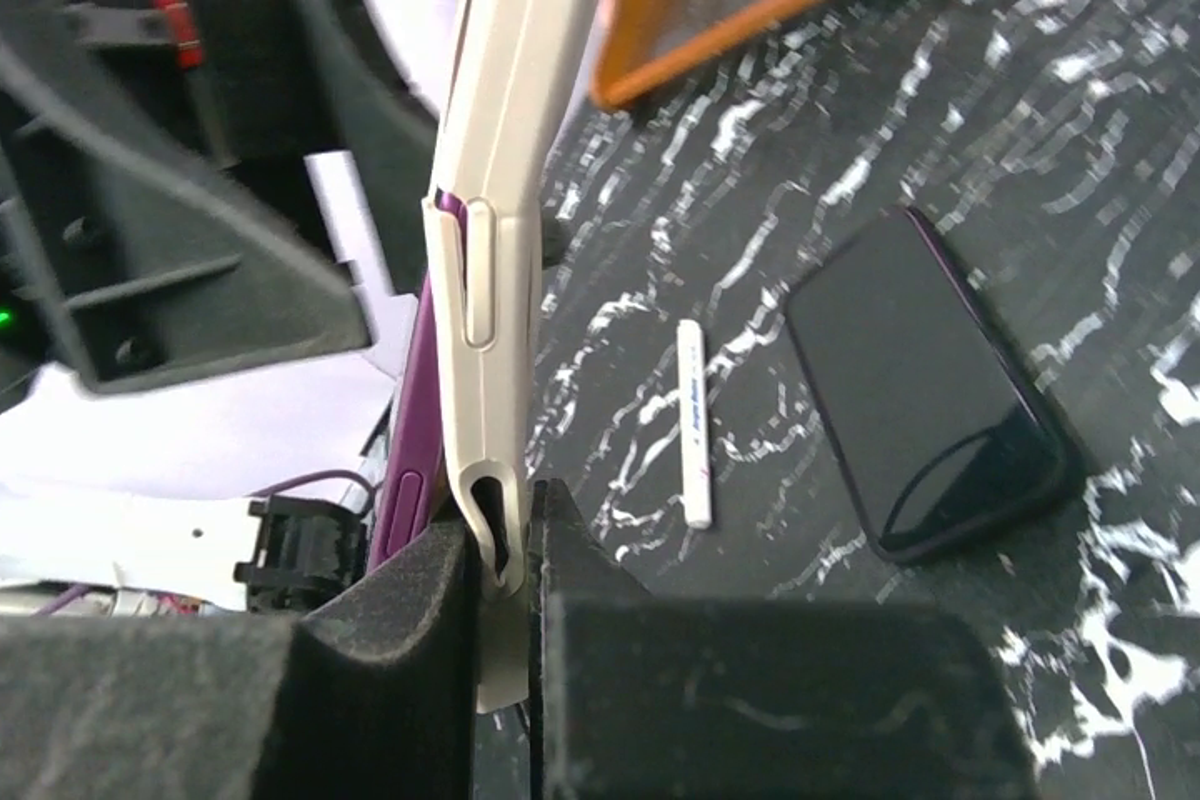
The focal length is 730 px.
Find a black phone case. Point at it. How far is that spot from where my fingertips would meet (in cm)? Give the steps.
Where the fingertips would meet: at (511, 493), depth ≈ 14.9 cm
Black phone case: at (1060, 487), depth ≈ 22.9 cm
Ahead = object depth - fingertip depth = 22.9 - 14.9 = 8.0 cm
Right of the fingertips ≈ 17.2 cm
Down from the fingertips ≈ 0.8 cm
Total distance = √(ahead² + right² + down²) = √(8.0² + 17.2² + 0.8²) = 19.0 cm
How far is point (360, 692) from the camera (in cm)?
4.6
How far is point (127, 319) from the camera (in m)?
0.175
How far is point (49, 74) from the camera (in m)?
0.152
